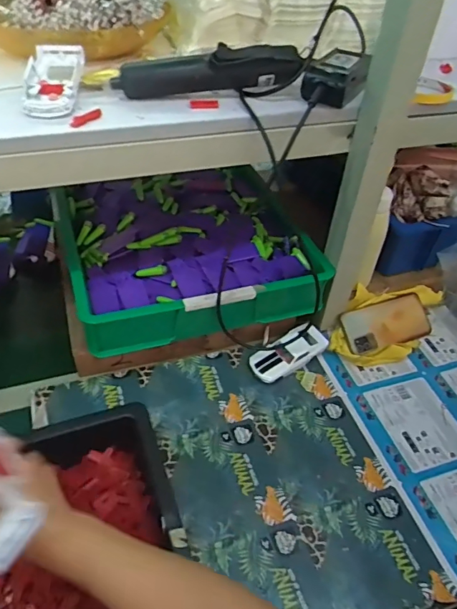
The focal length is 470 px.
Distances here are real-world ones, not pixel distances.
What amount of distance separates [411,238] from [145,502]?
1.802 ft

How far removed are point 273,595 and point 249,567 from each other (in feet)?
0.123

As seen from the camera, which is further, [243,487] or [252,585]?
[243,487]

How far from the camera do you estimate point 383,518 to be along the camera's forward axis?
561 millimetres

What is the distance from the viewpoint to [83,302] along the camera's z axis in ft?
2.032

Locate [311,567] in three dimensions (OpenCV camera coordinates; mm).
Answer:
(92, 293, 526)

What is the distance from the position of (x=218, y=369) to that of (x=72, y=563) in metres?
0.359

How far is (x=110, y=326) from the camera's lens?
0.602m

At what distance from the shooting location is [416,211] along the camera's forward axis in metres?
0.730

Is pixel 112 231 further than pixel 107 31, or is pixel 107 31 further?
pixel 112 231

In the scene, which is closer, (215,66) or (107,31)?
(215,66)

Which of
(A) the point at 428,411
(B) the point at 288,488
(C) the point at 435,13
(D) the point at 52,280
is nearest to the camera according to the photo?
(C) the point at 435,13

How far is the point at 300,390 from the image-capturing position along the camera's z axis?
71.6 centimetres

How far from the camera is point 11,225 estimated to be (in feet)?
3.188

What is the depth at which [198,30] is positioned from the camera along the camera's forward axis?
2.067 feet

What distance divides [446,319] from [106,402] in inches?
22.15

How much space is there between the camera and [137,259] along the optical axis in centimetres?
71.3

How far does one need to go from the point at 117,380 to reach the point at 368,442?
364 mm

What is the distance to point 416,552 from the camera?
52.9 cm

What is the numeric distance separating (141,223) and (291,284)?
268 mm

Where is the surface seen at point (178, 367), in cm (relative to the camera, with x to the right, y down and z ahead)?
(-7.5, 9.5, 71.3)

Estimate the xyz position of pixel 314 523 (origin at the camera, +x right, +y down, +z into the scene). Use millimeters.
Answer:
(103, 260, 562)

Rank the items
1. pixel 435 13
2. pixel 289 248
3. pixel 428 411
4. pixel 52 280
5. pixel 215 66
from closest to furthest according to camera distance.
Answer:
pixel 435 13
pixel 215 66
pixel 428 411
pixel 289 248
pixel 52 280
